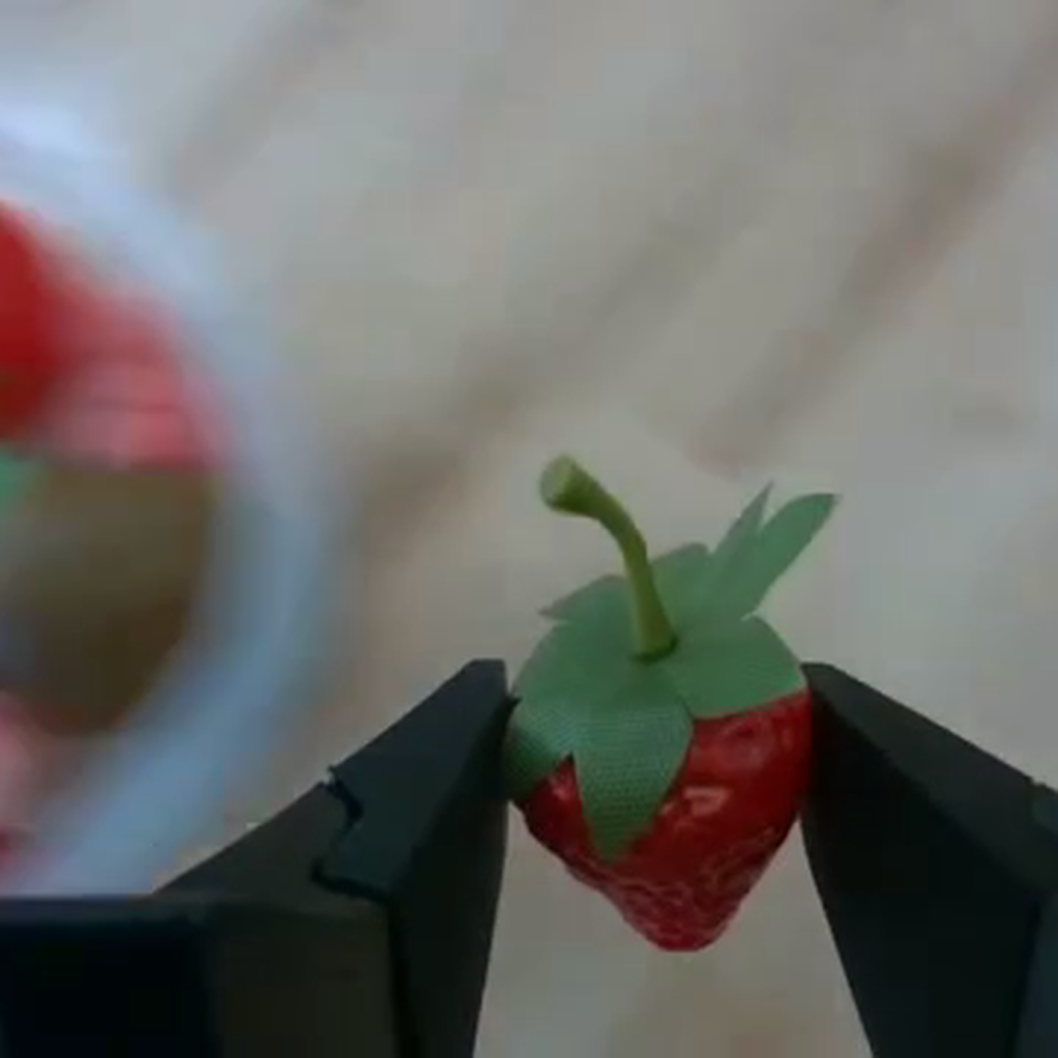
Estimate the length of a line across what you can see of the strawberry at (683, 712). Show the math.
Physical size ≈ 2.9 cm
Opposite edges: (515, 690), (809, 730)
Size in the image = √((809 - 515)² + (730 - 690)²) = 297 px
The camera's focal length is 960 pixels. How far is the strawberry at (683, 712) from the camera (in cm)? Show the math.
Distance = focal length · physical size / size in the image = 960 · 2.9 / 297 = 9.4 cm
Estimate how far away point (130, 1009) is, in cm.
3.5
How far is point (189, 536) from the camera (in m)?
0.183
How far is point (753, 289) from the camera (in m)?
0.245
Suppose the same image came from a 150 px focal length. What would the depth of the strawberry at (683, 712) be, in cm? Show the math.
Distance = focal length · physical size / size in the image = 150 · 2.9 / 297 = 1.5 cm
